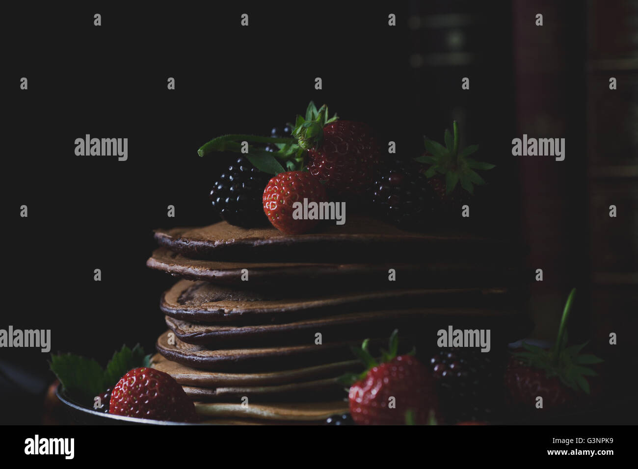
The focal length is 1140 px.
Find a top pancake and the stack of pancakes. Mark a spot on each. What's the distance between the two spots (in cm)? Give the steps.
Top pancake: at (329, 243), depth ≈ 36.7 cm
Stack of pancakes: at (319, 309), depth ≈ 36.3 cm
Offset across the image ≈ 2.1 cm
Depth offset = 36.7 − 36.3 = 0.4 cm
Total distance = √(offset across the image² + depth offset²) = √(2.1² + 0.4²) = 2.1 cm
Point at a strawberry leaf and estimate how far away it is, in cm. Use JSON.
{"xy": [93, 375], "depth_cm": 41.6}
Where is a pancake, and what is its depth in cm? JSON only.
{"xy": [334, 273], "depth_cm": 36.3}
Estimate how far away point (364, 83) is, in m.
0.552
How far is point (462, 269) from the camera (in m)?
0.372
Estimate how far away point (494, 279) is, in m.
0.381
